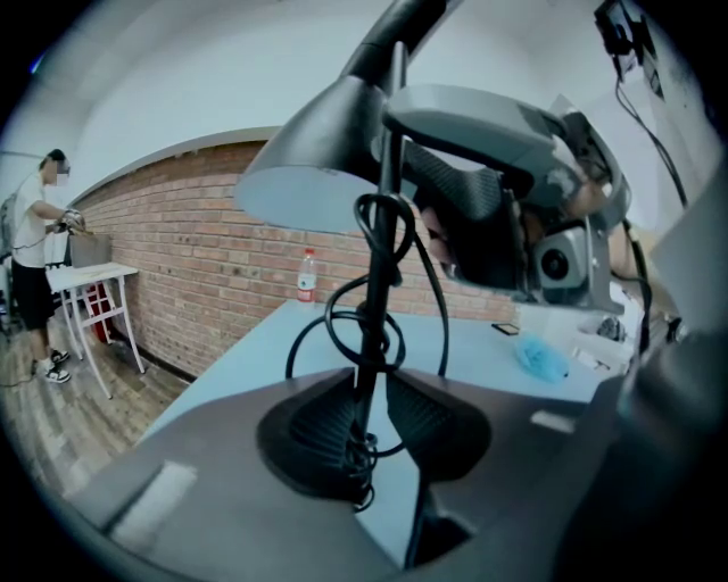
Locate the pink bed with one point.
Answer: I can't find the pink bed in this picture.
Give the pixel coordinates of the shade.
Answer: [324, 154]
Does pixel [493, 327] or pixel [476, 366] sit farther from the camera? Tell me briefly.
Answer: Pixel [493, 327] is the farther one.
6cm — is pixel [375, 252] closer than that to the camera? Yes or no?
Answer: No.
